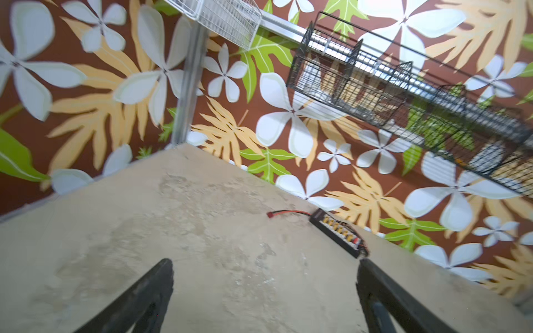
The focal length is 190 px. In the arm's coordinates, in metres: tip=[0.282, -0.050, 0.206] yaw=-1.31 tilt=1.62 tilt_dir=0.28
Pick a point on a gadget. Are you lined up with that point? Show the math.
Gadget: pixel (337, 234)
Spot straight below the gripper: below the picture
Offset right in the picture: about 0.269 m
Offset up in the picture: about 0.299 m
Picture right, in the arm's axes = (cos(yaw), sin(yaw)) = (cos(-1.31), sin(-1.31)) = (0.258, -0.966)
Picture up, in the arm's axes = (-sin(yaw), cos(yaw)) = (0.966, 0.258)
Move = offset right * picture right + offset up * picture up = 0.269 * (0.258, -0.966) + 0.299 * (0.966, 0.258) = (0.358, -0.183) m
Target = tip + move = (0.282, -0.050) + (0.358, -0.183) = (0.640, -0.233) m
Distance to move = sqrt(0.358^2 + (-0.183)^2) = 0.402 m
Lined up (within 0.02 m)? 0.402 >= 0.02, so no
